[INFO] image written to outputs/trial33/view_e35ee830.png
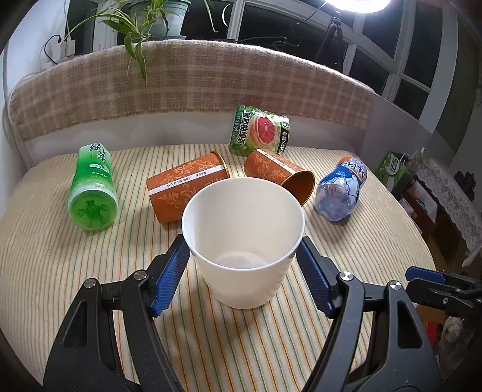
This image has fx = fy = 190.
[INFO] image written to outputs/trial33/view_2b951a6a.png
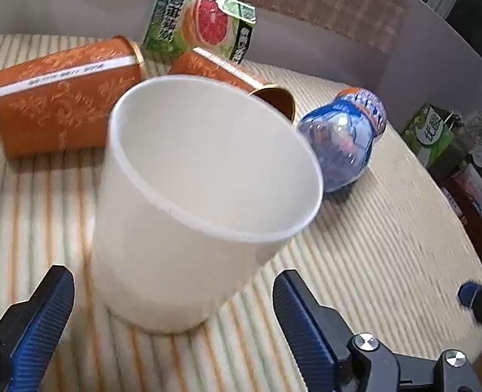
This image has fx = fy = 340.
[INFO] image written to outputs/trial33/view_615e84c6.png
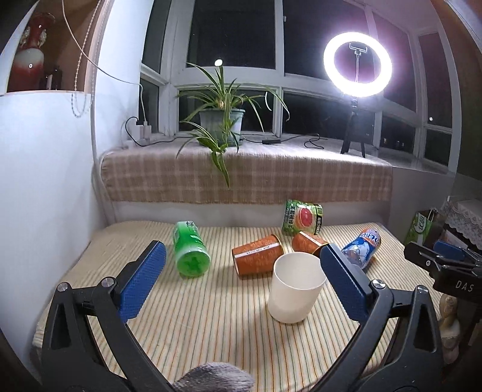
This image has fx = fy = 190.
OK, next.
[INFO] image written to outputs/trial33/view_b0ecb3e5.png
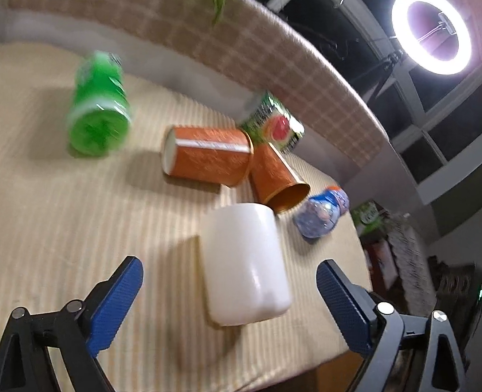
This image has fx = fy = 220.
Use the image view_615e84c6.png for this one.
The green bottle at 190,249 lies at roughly thirty centimetres from the camera.
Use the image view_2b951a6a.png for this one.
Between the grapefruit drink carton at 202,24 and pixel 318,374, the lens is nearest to pixel 318,374.
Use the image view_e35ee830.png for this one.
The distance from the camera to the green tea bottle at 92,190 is fourteen centimetres.
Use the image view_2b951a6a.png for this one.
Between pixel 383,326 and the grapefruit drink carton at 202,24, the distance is twenty-nine centimetres.
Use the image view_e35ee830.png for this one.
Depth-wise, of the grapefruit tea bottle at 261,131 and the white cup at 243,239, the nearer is the white cup.
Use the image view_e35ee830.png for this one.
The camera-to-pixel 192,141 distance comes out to thirty-five centimetres.
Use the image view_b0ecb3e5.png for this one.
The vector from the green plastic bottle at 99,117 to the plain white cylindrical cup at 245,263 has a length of seventeen centimetres.
